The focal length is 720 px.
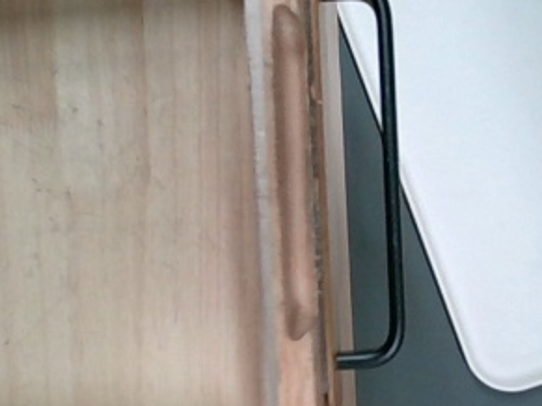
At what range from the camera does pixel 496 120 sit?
0.543m

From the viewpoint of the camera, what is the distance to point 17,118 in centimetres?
40.7

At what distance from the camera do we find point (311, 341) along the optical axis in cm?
27.1

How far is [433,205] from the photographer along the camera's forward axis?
552 millimetres

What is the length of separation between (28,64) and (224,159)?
119 millimetres

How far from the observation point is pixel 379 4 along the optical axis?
30.6 cm

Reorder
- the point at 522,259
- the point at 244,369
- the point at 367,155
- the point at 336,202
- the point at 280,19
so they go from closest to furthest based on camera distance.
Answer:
the point at 280,19, the point at 336,202, the point at 244,369, the point at 522,259, the point at 367,155

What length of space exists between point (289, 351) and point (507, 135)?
339 millimetres

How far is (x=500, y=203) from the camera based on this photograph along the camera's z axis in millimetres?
539

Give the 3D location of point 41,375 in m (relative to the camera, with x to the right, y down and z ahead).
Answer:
(-0.124, 0.094, 0.394)

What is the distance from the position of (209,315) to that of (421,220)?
9.27 inches

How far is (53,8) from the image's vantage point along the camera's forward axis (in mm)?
406

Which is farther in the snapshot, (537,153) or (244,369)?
(537,153)

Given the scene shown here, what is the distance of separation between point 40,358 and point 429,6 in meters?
0.380

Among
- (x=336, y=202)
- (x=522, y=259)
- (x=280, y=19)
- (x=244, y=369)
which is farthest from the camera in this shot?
(x=522, y=259)

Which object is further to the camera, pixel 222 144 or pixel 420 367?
pixel 420 367

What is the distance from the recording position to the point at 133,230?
15.35 inches

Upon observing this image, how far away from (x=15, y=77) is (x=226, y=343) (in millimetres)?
183

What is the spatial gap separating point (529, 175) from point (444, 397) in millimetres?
184

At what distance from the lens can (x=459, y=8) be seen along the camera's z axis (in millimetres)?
555

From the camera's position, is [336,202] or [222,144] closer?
[336,202]

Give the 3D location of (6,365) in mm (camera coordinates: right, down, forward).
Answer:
(-144, 90, 399)

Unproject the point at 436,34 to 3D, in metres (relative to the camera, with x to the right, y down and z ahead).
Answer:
(0.128, -0.128, 0.559)
